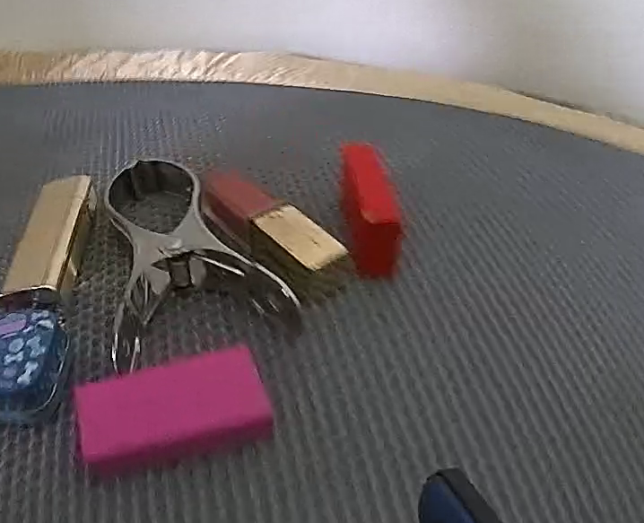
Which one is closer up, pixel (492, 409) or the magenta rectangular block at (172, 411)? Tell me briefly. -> Going with the magenta rectangular block at (172, 411).
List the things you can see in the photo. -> There is a shiny metal clamp-like tool, a magenta block, a red block, a red and gold lipstick-like object, a gold-coloured case, a blue patterned container and a dark tip at the bottom edge.
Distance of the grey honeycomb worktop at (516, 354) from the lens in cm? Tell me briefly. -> Depth: 24.0 cm.
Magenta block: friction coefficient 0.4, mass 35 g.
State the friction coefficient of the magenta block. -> It is 0.4.
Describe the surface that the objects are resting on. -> The objects are resting on a dark grey, textured surface.
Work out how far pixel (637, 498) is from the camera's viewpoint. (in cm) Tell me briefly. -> Somewhere near 19.0 cm.
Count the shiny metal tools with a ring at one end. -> There is one shiny metal tool with a ring at one end.
